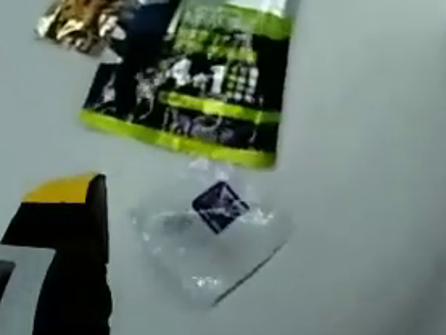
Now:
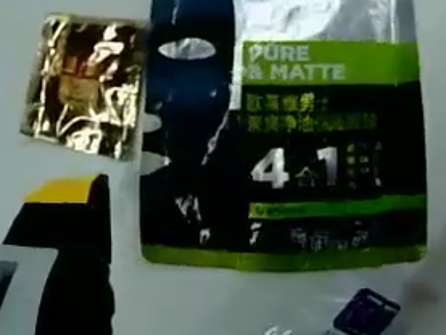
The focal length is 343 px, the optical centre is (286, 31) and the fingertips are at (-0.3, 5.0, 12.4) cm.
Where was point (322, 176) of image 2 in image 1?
[209, 82]
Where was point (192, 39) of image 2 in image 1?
out of view
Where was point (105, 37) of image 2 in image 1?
out of view
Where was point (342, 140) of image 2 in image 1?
[230, 64]
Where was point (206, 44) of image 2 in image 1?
out of view
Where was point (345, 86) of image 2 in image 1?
[240, 32]
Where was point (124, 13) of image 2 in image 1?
out of view
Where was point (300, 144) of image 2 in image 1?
[202, 60]
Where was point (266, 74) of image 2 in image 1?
[193, 18]
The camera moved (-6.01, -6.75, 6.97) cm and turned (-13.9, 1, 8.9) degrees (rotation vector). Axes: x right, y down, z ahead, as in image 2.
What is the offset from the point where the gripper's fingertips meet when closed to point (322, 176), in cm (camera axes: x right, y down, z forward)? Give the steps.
Match in image 1: (209, 82)
Lens distortion: large, but it has little effect on this depth
Without the rotation = (209, 82) rotated by (13.9, -1, -8.9) degrees = (206, 10)
Parallax in y = 10 - 176 = -166 px
Pixels from centre = 10 - 31 = -21 px
Depth = (focal length × move down - pixels from centre × move ahead) / parallax = (343 × (-6.75) - (-21) × 6.97) / (-166) = (-2315.25 - (-146.37)) / (-166) = -2168.88 / (-166) = 13.1 cm
Right of the camera ≈ 1.5 cm
Down from the camera ≈ 5.9 cm
From the fingertips = (right, down, depth) - fingertips = (1.5, 5.9, 13.1) - (-0.3, 5.0, 12.4) = (1.8, 0.9, 0.7) cm
Would closing now pinch that exact spot? maybe
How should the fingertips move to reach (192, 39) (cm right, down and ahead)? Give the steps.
Match in image 1: out of view, so can't triangulate
Depth ≈ 14.2 cm
Right of the camera = (x - centre x) × depth / focal length = (192 - 286) × 14.2 / 343 = -3.9 cm
Down from the camera = (y - centre y) × depth / focal length = (39 - 31) × 14.2 / 343 = 0.3 cm
From the fingertips = (right, down, depth) - fingertips = (-3.9, 0.3, 14.2) - (-0.3, 5.0, 12.4) = (-3.6, -4.7, 1.8) cm
Would closing now pinch that exact spot? no
